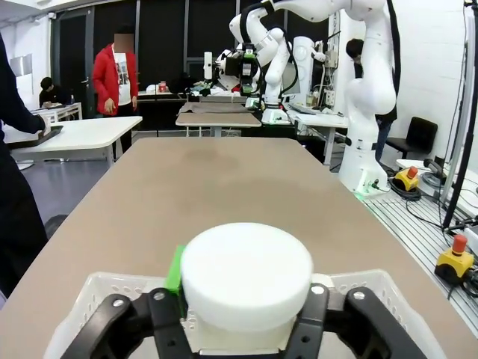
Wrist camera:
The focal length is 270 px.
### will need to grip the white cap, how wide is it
roughly 5.0 cm

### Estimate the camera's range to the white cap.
9.8 cm from the camera.

